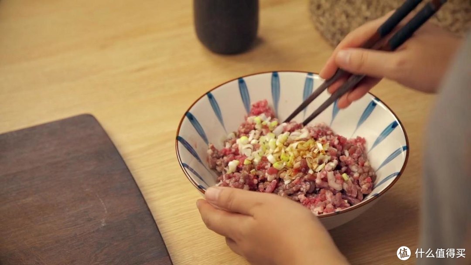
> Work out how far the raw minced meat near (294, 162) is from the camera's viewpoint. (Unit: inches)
Around 23.4 in.
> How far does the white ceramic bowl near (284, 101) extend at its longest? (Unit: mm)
I make the white ceramic bowl near (284, 101) about 204 mm.
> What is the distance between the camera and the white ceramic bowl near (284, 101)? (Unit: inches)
I'd say 26.2 in.
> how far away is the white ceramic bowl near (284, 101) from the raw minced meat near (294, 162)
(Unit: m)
Around 0.089 m, point to point.
